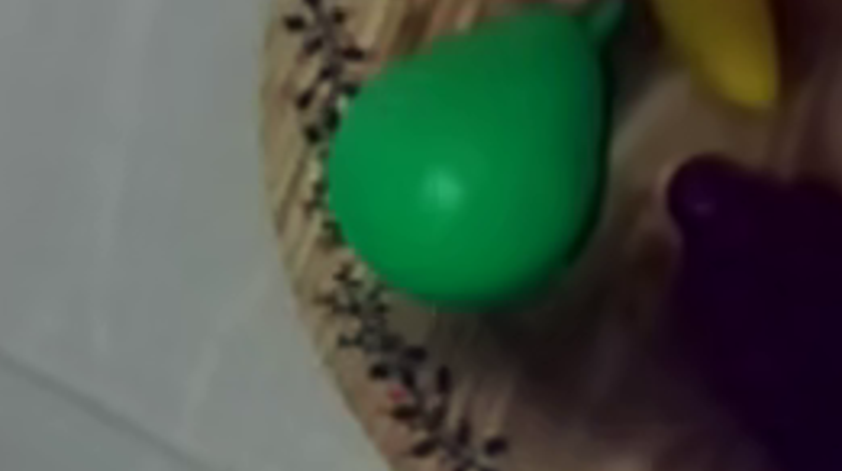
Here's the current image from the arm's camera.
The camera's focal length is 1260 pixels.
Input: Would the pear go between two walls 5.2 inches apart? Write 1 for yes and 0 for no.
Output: 1
